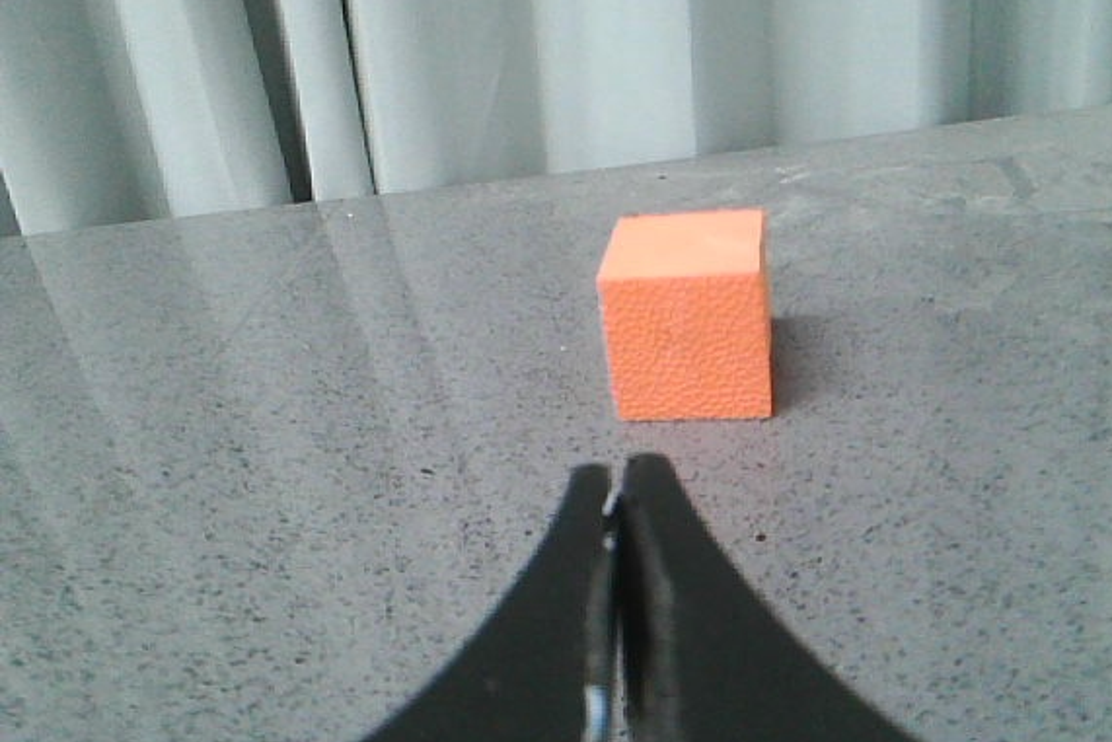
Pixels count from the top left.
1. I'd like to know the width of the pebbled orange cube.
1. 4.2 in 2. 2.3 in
2
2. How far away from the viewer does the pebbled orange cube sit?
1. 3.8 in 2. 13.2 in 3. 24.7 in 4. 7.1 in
2
